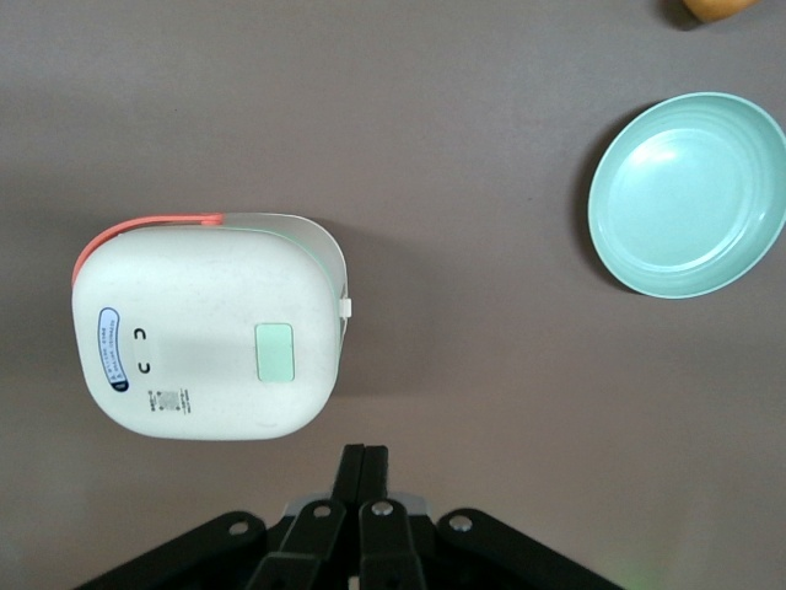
I'm curious how wide the pale mint-green button at pixel <274, 337> is. Answer in m. Tell me briefly.
Maybe 0.024 m.
Depth estimate for the pale mint-green button at pixel <274, 337>, please. Answer in m. Tell me briefly.
Looks like 0.324 m.
What is the true length of the pale mint-green button at pixel <274, 337>, not its size in pixels (m)? Tell me briefly.
0.042 m.
